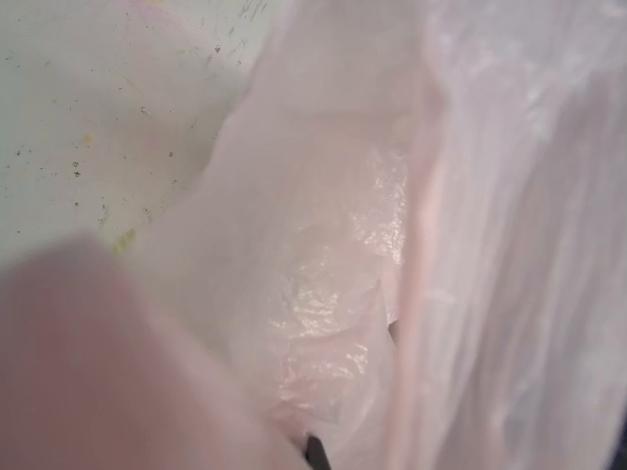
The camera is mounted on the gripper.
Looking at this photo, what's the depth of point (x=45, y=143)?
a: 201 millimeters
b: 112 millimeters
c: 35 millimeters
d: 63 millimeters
a
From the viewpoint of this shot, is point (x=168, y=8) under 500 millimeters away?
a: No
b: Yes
b
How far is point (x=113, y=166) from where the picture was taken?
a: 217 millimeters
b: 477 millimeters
a
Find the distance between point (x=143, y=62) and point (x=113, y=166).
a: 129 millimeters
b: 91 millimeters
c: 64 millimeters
b
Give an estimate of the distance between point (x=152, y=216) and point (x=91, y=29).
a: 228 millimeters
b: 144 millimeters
b
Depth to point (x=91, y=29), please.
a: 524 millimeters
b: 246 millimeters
b
